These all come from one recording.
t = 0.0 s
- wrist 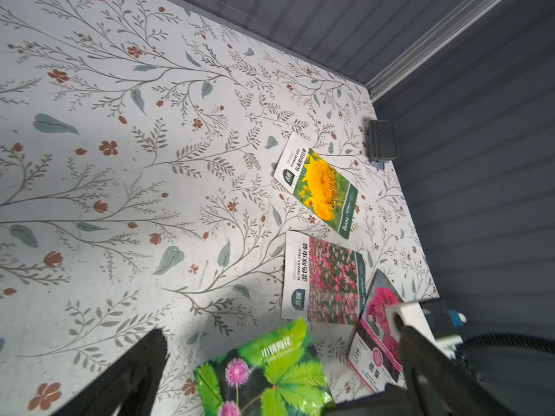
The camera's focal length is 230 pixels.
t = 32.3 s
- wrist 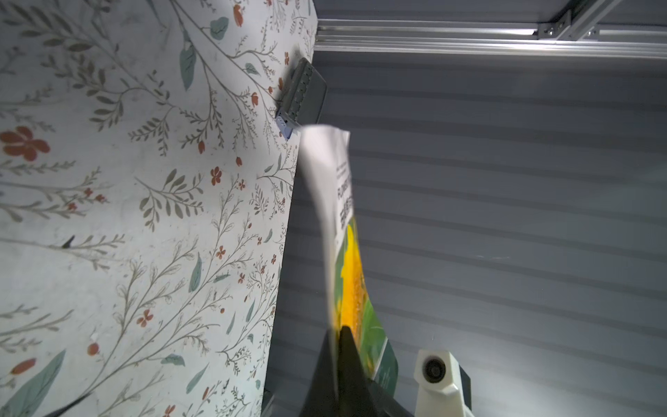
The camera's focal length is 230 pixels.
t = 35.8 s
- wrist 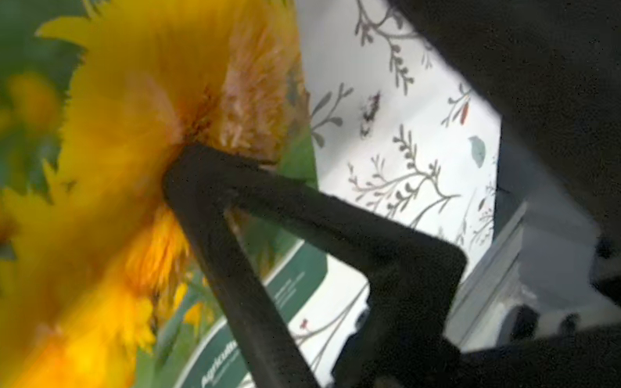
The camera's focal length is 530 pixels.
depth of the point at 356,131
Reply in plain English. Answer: The point at 356,131 appears at a camera distance of 190 millimeters.
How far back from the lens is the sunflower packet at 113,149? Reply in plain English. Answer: From where the picture was taken, the sunflower packet at 113,149 is about 106 millimeters away.
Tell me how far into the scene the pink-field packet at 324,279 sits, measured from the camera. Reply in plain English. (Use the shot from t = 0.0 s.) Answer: The pink-field packet at 324,279 is at a depth of 354 millimeters.
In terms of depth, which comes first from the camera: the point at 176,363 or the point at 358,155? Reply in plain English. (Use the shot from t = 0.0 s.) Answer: The point at 176,363 and the point at 358,155 differ in depth, and the closer of them is the point at 176,363.
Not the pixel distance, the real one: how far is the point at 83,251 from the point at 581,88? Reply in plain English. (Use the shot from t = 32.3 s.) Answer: The point at 83,251 and the point at 581,88 are 694 millimeters apart.
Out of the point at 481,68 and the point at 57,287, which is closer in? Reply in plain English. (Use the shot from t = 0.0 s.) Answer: Between the point at 57,287 and the point at 481,68, the nearer to the camera turns out to be the point at 57,287.
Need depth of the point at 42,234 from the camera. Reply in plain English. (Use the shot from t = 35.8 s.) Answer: Measured from the camera, the point at 42,234 is 98 millimeters away.
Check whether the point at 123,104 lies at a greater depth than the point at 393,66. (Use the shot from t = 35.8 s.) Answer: no
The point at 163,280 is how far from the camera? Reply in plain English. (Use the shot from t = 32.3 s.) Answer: From where the picture was taken, the point at 163,280 is about 188 millimeters away.
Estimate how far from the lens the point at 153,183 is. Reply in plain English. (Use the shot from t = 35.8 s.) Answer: The point at 153,183 appears at a camera distance of 119 millimeters.
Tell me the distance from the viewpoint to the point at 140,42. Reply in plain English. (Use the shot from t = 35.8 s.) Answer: The distance from the camera to the point at 140,42 is 104 millimeters.
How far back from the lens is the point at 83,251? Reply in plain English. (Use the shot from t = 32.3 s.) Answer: The z-distance from the camera to the point at 83,251 is 133 millimeters.
